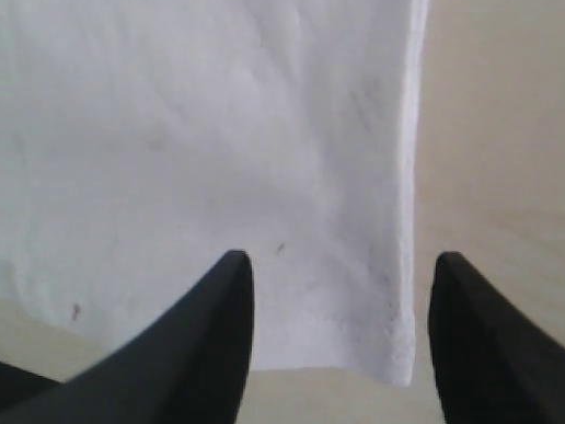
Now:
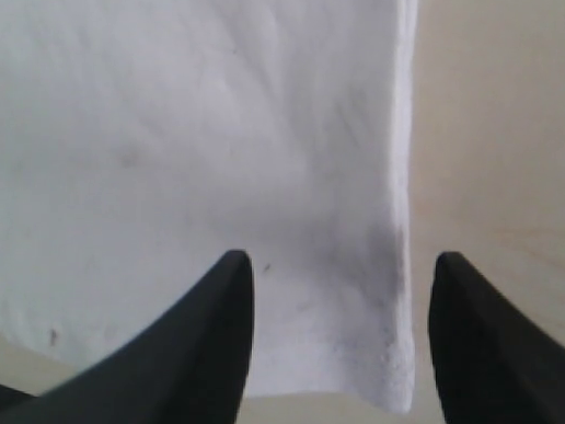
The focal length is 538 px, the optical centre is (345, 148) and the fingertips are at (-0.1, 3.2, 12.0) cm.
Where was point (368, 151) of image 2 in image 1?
[379, 136]
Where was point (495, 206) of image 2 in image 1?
[494, 189]
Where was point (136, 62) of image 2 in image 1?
[168, 52]
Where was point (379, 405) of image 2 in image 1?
[381, 379]
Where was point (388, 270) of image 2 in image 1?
[393, 248]
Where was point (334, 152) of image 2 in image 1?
[347, 137]
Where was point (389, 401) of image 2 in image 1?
[391, 374]
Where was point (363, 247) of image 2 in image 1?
[371, 227]
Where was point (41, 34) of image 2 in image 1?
[82, 24]
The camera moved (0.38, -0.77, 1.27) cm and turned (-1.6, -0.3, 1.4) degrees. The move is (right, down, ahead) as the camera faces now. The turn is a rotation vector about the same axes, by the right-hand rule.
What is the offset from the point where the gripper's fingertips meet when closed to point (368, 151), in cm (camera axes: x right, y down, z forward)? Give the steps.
Same point in image 1: (379, 136)
Lens distortion: small
With the camera's turn undone = (379, 136) rotated by (1.6, 0.3, -1.4) degrees = (381, 120)
Disparity in y = 120 − 151 = -31 px
Pixels from centre = 120 − 148 = -28 px
Depth = (focal length × move down − pixels from centre × move ahead) ÷ disparity = (538 × (-0.77) − (-28) × 1.27) ÷ (-31) = (-414.26 − (-35.56)) ÷ (-31) = -378.7 ÷ (-31) = 12.2 cm
Right of the camera = (x − centre x) × depth ÷ focal length = (368 − 345) × 12.2 ÷ 538 = 0.5 cm
Down from the camera = (y − centre y) × depth ÷ focal length = (151 − 148) × 12.2 ÷ 538 = 0.1 cm
From the fingertips = (right, down, depth) − fingertips = (0.5, 0.1, 12.2) − (-0.1, 3.2, 12.0) = (0.6, -3.1, 0.2) cm
Is that point where the fingertips would close? no
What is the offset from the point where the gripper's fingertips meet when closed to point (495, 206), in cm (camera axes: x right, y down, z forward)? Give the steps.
Same point in image 1: (494, 189)
Lens distortion: small
With the camera's turn undone = (494, 189) rotated by (1.6, 0.3, -1.4) degrees = (498, 170)
Disparity in y = 170 − 206 = -36 px
Pixels from centre = 170 − 148 = 22 px
Depth = (focal length × move down − pixels from centre × move ahead) ÷ disparity = (538 × (-0.77) − 22 × 1.27) ÷ (-36) = (-414.26 − 27.94) ÷ (-36) = -442.2 ÷ (-36) = 12.3 cm
Right of the camera = (x − centre x) × depth ÷ focal length = (495 − 345) × 12.3 ÷ 538 = 3.4 cm
Down from the camera = (y − centre y) × depth ÷ focal length = (206 − 148) × 12.3 ÷ 538 = 1.3 cm
From the fingertips = (right, down, depth) − fingertips = (3.4, 1.3, 12.3) − (-0.1, 3.2, 12.0) = (3.5, -1.9, 0.3) cm
Is that point where the fingertips would close? maybe
